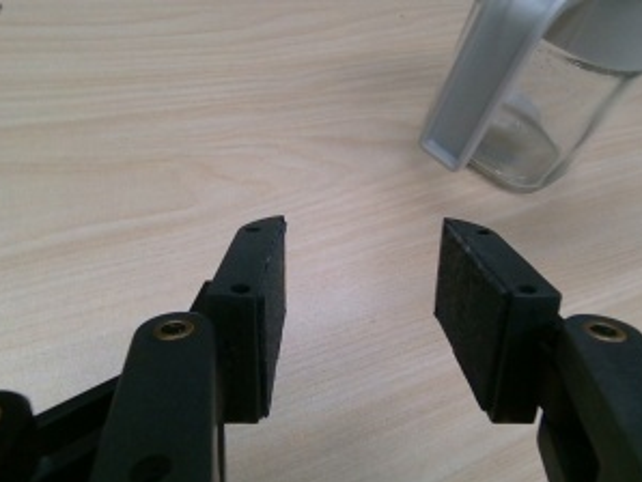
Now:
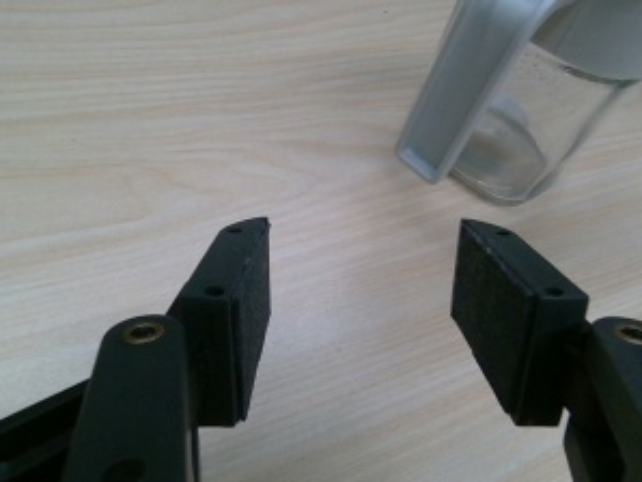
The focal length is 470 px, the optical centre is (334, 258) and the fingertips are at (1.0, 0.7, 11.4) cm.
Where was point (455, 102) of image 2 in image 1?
[474, 96]
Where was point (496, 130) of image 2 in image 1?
[510, 124]
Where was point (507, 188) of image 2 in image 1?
[522, 176]
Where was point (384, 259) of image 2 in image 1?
[411, 241]
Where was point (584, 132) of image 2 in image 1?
[594, 122]
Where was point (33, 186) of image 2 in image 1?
[93, 179]
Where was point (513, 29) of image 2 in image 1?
[527, 27]
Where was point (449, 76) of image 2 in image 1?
[468, 72]
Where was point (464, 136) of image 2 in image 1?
[482, 129]
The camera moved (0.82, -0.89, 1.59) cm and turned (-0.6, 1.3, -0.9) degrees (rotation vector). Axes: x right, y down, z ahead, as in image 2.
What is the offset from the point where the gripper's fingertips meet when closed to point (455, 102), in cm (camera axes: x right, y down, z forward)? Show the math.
Same point in image 1: (474, 96)
Lens distortion: small
Without the rotation = (474, 96) rotated by (0.6, -1.3, 0.9) degrees = (466, 94)
Disparity in x = 466 - 455 = 11 px
Pixels from centre = 466 - 334 = 132 px
Depth = (focal length * move right - pixels from centre * move ahead) / disparity = (470 * 0.82 - 132 * 1.59) / 11 = (385.4 - 209.88) / 11 = 175.52 / 11 = 16.0 cm
Right of the camera = (x - centre x) * depth / focal length = (455 - 334) * 16.0 / 470 = 4.1 cm
Down from the camera = (y - centre y) * depth / focal length = (102 - 258) * 16.0 / 470 = -5.3 cm
From the fingertips = (right, down, depth) - fingertips = (4.1, -5.3, 16.0) - (1.0, 0.7, 11.4) = (3.1, -6.0, 4.6) cm
Would the fingertips close on that exact spot? no
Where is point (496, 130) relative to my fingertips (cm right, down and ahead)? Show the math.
Same point in image 1: (510, 124)
Lens distortion: small
Without the rotation = (510, 124) rotated by (0.6, -1.3, 0.9) degrees = (501, 122)
Disparity in y = 122 - 130 = -8 px, too small to triangulate
Estimated depth ~ 18.5 cm
Right of the camera = (x - centre x) * depth / focal length = (496 - 334) * 18.5 / 470 = 6.4 cm
Down from the camera = (y - centre y) * depth / focal length = (130 - 258) * 18.5 / 470 = -5.0 cm
From the fingertips = (right, down, depth) - fingertips = (6.4, -5.0, 18.5) - (1.0, 0.7, 11.4) = (5.4, -5.7, 7.1) cm
Would the fingertips close on that exact spot? no
